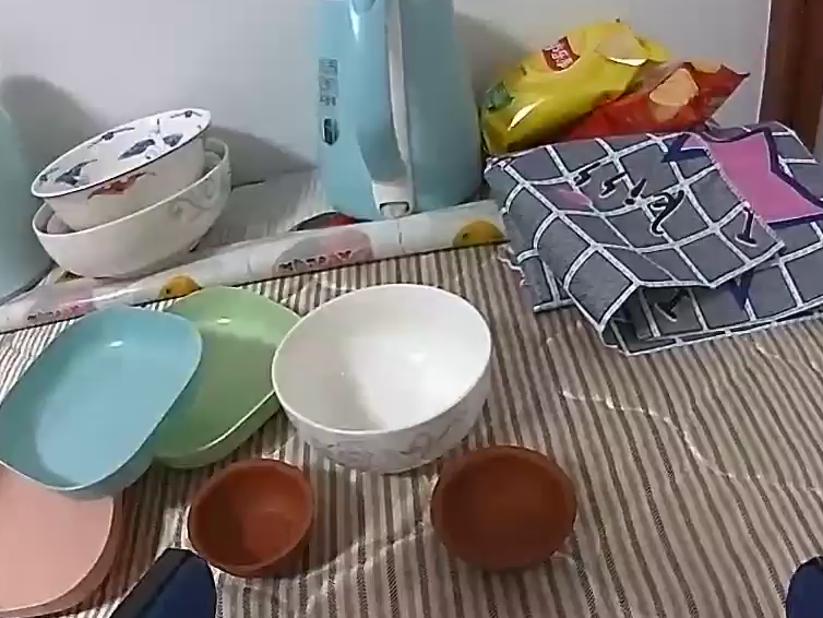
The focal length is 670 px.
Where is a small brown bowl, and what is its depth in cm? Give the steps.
Position in the image: (503, 506)
Opposite edges: (435, 485), (570, 530)
Span in pixels = sqrt((570 - 435)^2 + (530 - 485)^2) = 142 px
Physical span: about 7.1 cm
Depth = focal length * physical span / span in pixels = 670 * 7.1 / 142 = 33.5 cm
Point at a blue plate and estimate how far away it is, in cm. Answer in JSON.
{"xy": [80, 416], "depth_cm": 37.3}
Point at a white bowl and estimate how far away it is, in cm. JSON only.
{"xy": [382, 377], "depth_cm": 40.9}
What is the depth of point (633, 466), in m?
0.38
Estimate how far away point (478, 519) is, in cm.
33.4
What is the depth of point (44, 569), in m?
0.32
